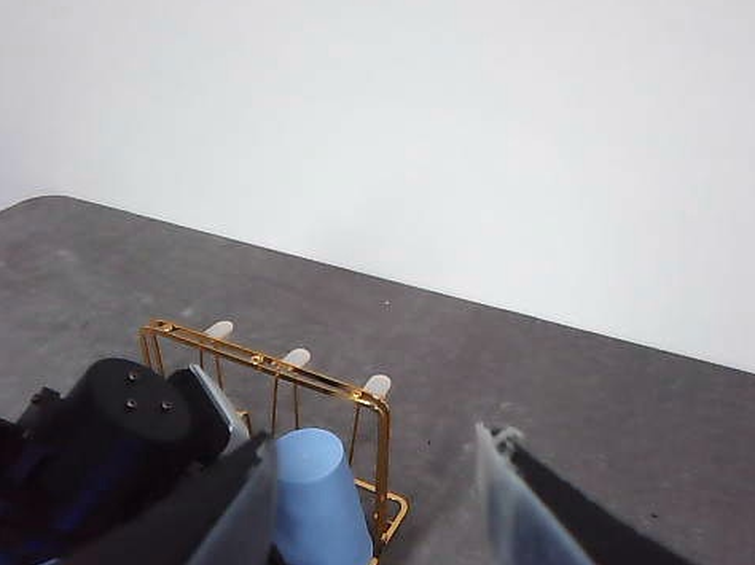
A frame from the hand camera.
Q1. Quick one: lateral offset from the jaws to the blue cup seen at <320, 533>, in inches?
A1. 1.9 inches to the left

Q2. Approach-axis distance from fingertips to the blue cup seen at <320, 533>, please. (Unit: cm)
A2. 30.3 centimetres

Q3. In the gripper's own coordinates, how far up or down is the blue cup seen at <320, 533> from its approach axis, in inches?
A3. 10.3 inches down

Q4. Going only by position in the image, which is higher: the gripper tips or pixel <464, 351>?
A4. pixel <464, 351>

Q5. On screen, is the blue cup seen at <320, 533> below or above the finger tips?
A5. below

